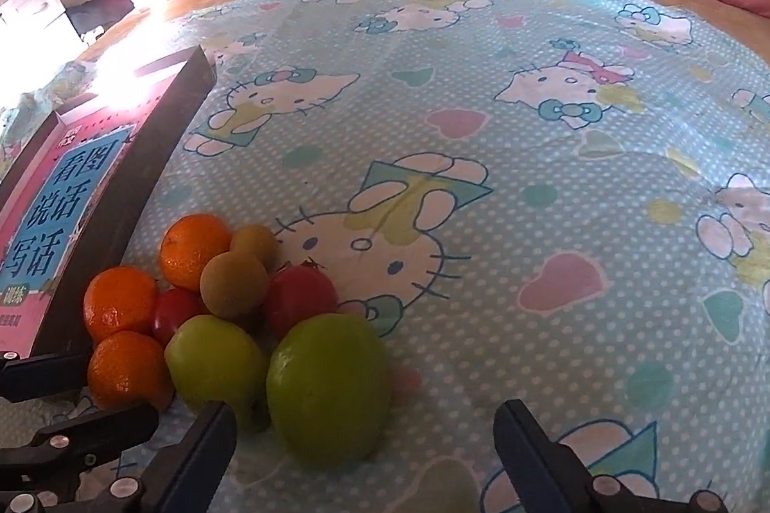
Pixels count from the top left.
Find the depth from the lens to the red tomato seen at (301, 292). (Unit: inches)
Roughly 5.8in
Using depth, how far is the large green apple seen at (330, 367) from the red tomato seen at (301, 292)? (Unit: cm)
Roughly 3.9cm
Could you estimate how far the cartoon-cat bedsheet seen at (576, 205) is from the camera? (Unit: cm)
Roughly 16.0cm
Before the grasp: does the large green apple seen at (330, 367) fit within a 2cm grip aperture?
No
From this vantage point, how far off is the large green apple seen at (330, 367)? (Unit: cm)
Roughly 11.9cm
